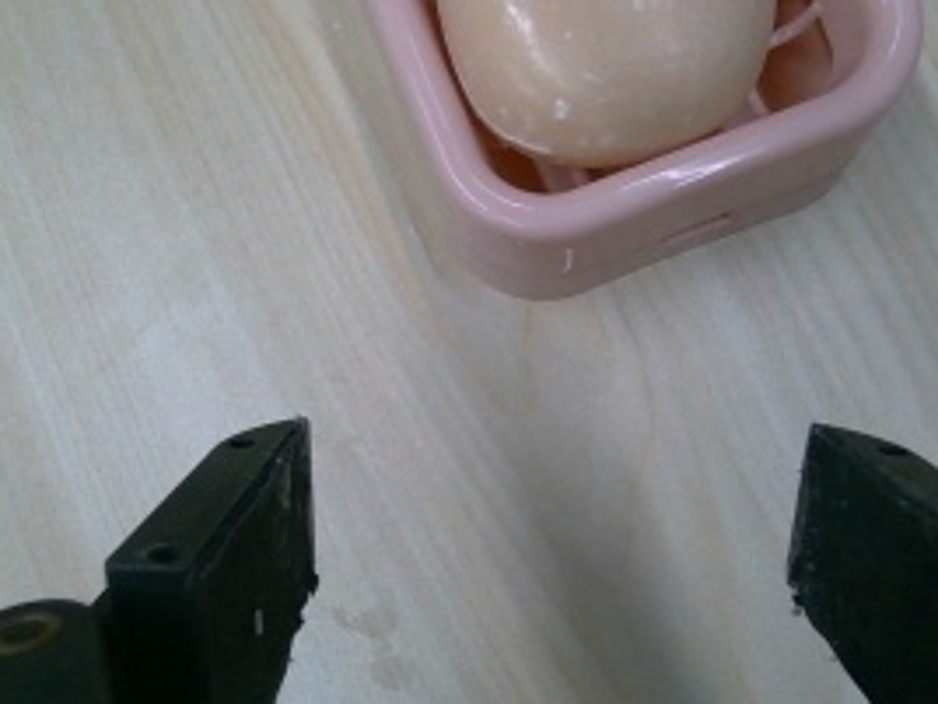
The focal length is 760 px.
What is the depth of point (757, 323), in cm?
15.3
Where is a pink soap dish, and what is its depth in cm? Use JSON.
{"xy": [544, 229], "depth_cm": 12.5}
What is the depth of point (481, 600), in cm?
15.2
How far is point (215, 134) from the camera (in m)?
0.167
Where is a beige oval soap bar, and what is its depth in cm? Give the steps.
Location: (607, 75)
Endpoints: (460, 80), (754, 80)
Size in the image = 754 - 460 = 294 px
Physical size ≈ 4.8 cm
Distance = focal length * physical size / size in the image = 760 * 4.8 / 294 = 12.4 cm
